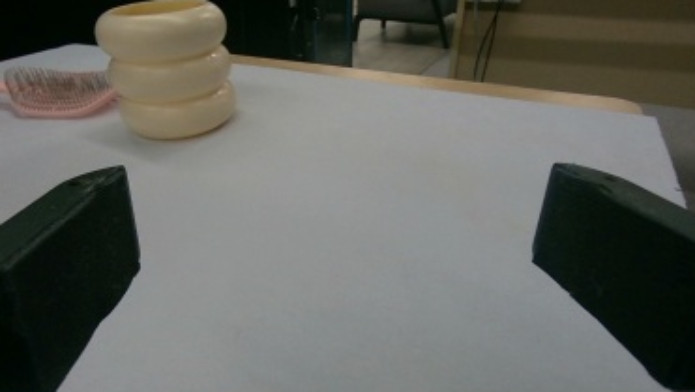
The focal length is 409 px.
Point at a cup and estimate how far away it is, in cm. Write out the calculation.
Location: (165, 66)
Endpoints: (107, 77), (232, 60)
Size in the image = √((232 - 107)² + (77 - 60)²) = 126 px
Real size ≈ 10.1 cm
Depth = focal length × real size / size in the image = 409 × 10.1 / 126 = 32.8 cm
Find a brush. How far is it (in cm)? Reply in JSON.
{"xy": [32, 90], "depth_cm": 42.3}
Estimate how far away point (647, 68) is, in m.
1.17
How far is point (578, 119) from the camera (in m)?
0.34
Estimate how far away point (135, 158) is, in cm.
32.4
